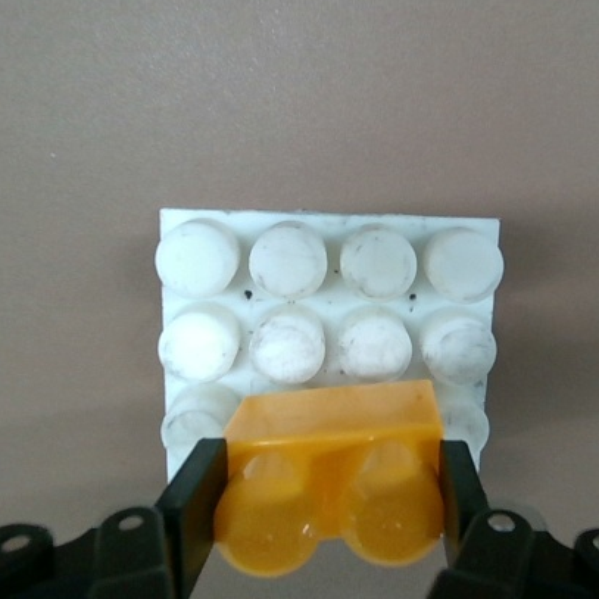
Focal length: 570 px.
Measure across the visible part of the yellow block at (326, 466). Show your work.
True size: about 4.5 cm
Edge pixels: (320, 388), (333, 538)
Apparent size = sqrt((333 - 320)^2 + (538 - 388)^2) = 151 px
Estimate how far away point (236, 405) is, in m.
0.209
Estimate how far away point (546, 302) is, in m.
0.235
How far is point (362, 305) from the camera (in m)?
0.215
